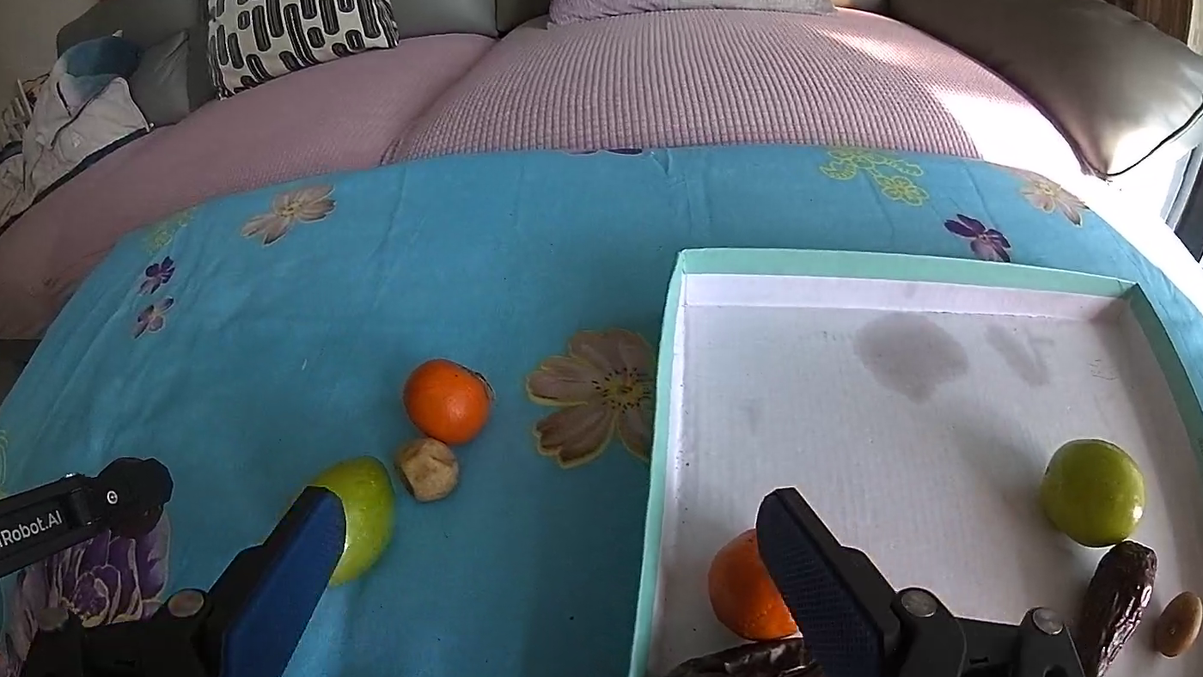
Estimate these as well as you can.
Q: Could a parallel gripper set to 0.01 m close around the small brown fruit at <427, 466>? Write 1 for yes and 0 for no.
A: 0
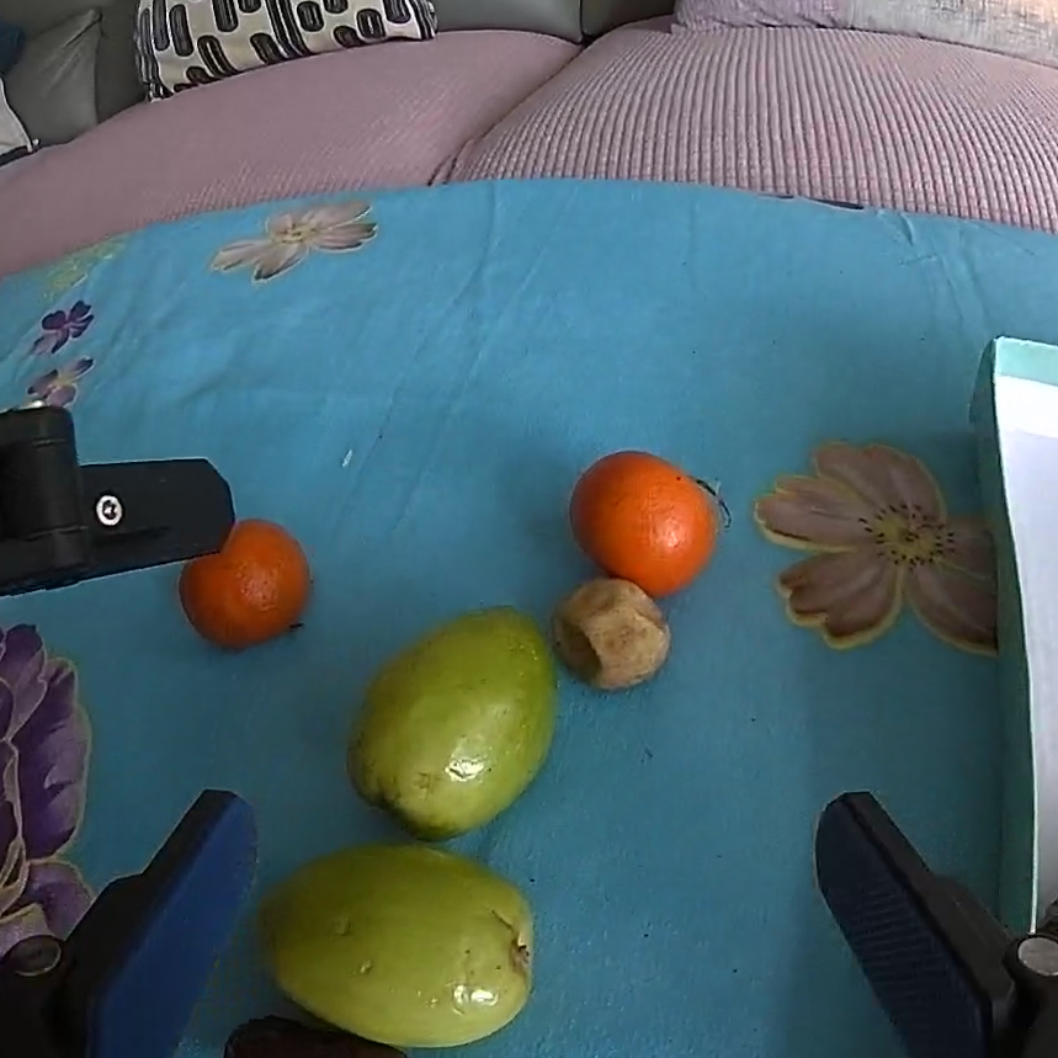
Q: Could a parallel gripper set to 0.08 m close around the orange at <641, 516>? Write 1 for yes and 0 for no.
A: 1
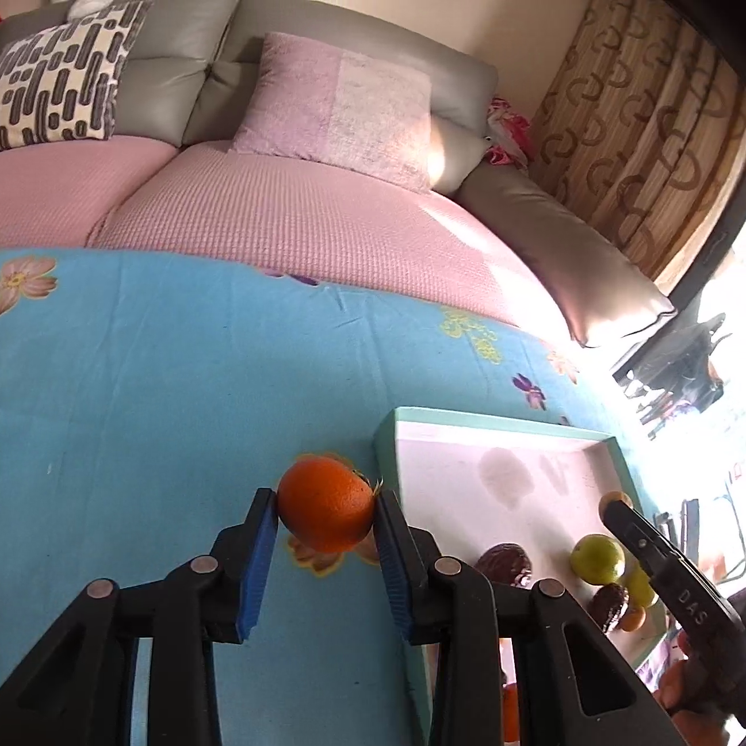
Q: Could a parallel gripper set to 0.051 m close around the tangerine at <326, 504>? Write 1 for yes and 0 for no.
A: 1
